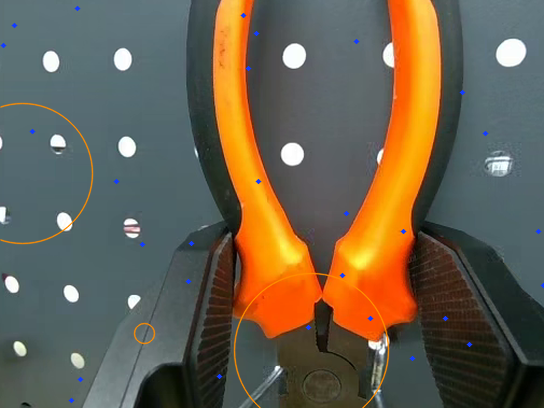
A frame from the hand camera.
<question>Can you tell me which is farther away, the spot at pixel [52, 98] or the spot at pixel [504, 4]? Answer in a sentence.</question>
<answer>Comparing the spot at pixel [504, 4] and the spot at pixel [52, 98], the more distant object is the spot at pixel [52, 98].</answer>
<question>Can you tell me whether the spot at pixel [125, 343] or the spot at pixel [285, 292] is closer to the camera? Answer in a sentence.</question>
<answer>The spot at pixel [125, 343] and the spot at pixel [285, 292] differ in depth, and the closer of them is the spot at pixel [125, 343].</answer>
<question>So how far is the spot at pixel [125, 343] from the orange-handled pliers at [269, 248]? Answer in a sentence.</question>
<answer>Measured point to point, the spot at pixel [125, 343] and the orange-handled pliers at [269, 248] are 3.5 centimetres apart.</answer>
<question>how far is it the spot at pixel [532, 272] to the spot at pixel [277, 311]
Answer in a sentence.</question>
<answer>As the crow flies, the spot at pixel [532, 272] to the spot at pixel [277, 311] is 6.3 centimetres.</answer>
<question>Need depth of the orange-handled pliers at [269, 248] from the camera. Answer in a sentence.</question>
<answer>The orange-handled pliers at [269, 248] appear at a camera distance of 8.9 centimetres.</answer>
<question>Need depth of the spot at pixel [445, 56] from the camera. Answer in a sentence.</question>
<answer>The distance between the camera and the spot at pixel [445, 56] comes out to 8.4 centimetres.</answer>
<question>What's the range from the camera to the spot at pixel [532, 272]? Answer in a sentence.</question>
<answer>The camera is separated from the spot at pixel [532, 272] by 10.1 centimetres.</answer>
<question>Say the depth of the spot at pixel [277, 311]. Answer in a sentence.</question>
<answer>The spot at pixel [277, 311] sits 9.4 centimetres from the camera.</answer>
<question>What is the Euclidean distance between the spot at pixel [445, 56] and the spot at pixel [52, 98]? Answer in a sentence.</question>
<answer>The distance separating the spot at pixel [445, 56] and the spot at pixel [52, 98] is roughly 11.1 centimetres.</answer>
